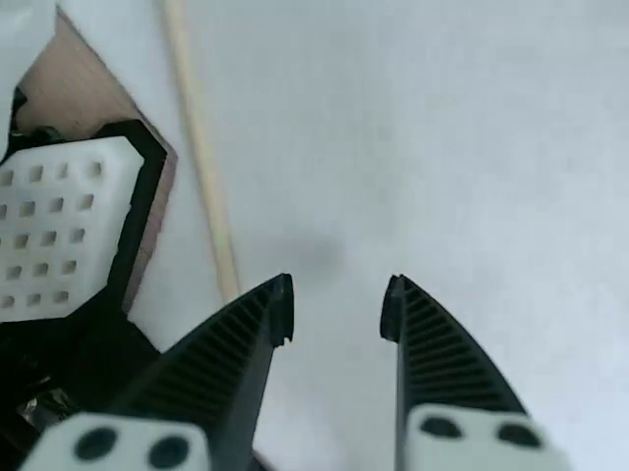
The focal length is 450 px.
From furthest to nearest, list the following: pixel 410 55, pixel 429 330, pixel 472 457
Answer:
1. pixel 410 55
2. pixel 429 330
3. pixel 472 457

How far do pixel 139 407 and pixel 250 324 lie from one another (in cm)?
3.5

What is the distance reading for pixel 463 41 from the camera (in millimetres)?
127

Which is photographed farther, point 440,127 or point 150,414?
point 440,127

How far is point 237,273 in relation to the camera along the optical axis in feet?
0.501

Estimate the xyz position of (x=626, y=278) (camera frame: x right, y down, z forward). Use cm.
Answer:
(9.9, 1.5, 14.0)

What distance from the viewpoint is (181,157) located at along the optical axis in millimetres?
144

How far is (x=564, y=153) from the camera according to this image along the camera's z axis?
0.132 metres

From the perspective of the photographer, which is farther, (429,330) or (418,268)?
(418,268)

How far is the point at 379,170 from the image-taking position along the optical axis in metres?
0.139

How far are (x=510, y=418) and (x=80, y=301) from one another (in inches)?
4.88

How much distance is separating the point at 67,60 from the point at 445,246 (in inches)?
5.16

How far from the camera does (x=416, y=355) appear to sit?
97 mm

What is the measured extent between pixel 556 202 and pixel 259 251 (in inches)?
3.70

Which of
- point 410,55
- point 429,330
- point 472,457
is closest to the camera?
point 472,457

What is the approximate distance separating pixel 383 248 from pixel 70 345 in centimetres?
11.5

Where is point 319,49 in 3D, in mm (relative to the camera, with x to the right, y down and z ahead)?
(3, -53, 132)

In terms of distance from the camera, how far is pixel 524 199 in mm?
137

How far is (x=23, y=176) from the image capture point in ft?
0.425

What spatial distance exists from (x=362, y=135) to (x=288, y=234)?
0.039 m

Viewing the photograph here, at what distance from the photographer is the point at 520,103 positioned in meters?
0.130

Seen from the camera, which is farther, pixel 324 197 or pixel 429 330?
pixel 324 197

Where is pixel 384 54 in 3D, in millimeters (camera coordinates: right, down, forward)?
(22, -51, 130)
